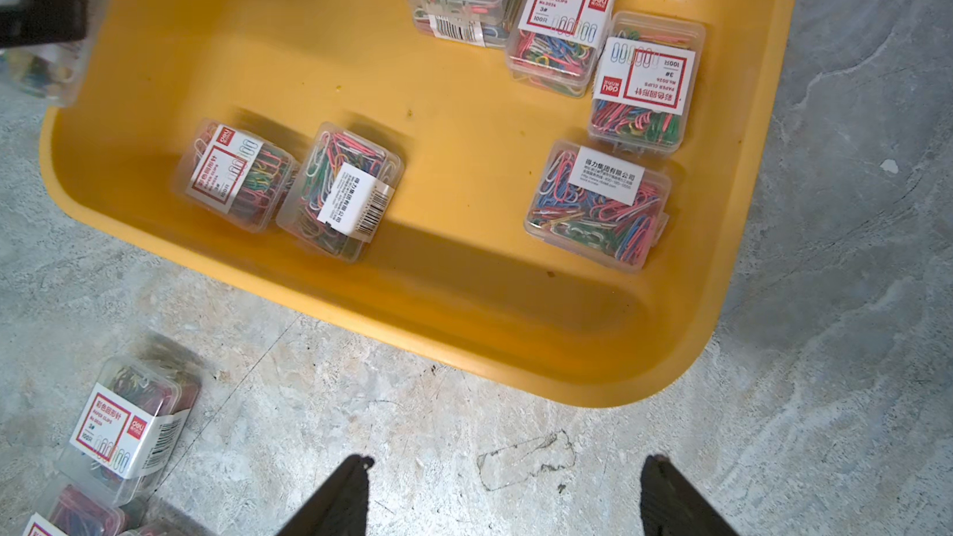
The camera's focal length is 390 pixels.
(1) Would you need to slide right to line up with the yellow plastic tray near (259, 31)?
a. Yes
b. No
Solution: b
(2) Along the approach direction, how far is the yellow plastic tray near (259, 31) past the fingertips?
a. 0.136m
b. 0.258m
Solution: b
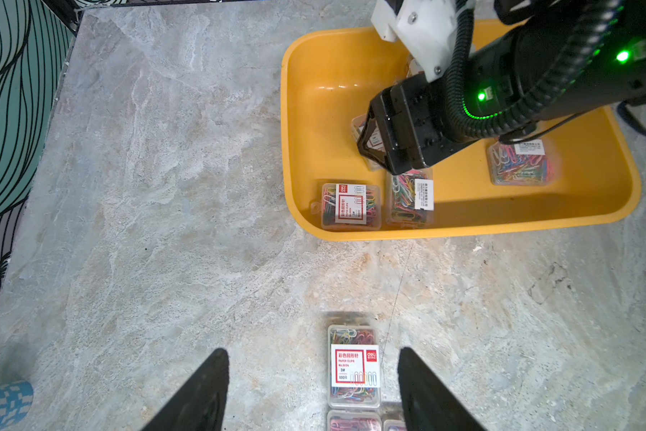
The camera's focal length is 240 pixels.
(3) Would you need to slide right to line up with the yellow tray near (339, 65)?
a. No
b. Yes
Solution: b
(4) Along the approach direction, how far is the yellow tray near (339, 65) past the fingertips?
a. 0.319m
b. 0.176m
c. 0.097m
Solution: a
